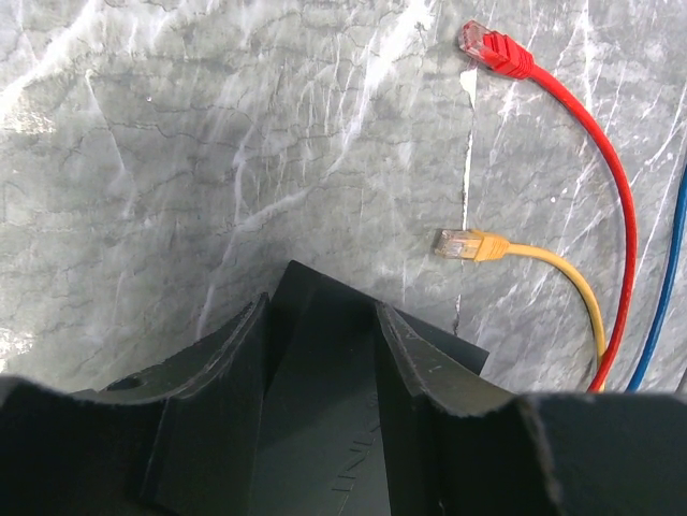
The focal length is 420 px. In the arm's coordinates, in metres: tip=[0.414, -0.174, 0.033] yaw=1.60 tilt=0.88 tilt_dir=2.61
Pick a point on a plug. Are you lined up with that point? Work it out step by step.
Plug: at (485, 45)
Where the gripper would land if lowered vertically: (325, 310)
Gap right in the image ≈ 0.081 m
Gap up in the image ≈ 0.105 m
Image right, in the arm's axes = (cos(yaw), sin(yaw)) = (cos(1.60), sin(1.60)) = (-0.029, 1.000)
Image up, in the arm's axes = (-sin(yaw), cos(yaw)) = (-1.000, -0.029)
Move = gap right × image right + gap up × image up = 0.081 × (-0.029, 1.000) + 0.105 × (-1.000, -0.029) = (-0.107, 0.078) m
Goal = tip + move = (0.414, -0.174) + (-0.107, 0.078) = (0.307, -0.096) m
Distance to move = √((-0.107)² + 0.078²) = 0.132 m
Lined up (within 0.02 m)? 0.132 ≥ 0.02, so no
